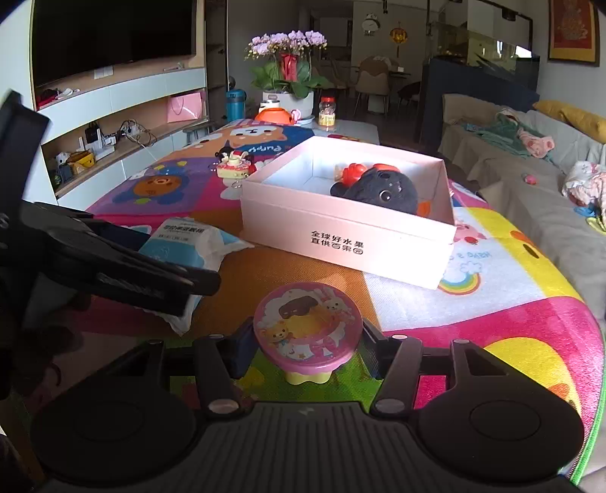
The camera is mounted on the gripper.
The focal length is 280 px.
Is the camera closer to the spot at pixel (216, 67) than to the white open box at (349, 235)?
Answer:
No.
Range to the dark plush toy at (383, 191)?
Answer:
Approx. 23.1 cm.
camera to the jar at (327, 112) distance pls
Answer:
Approx. 125.1 cm.
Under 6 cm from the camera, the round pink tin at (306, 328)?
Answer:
No.
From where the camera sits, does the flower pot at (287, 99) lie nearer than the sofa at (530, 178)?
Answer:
No.
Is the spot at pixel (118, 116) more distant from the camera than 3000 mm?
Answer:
No.
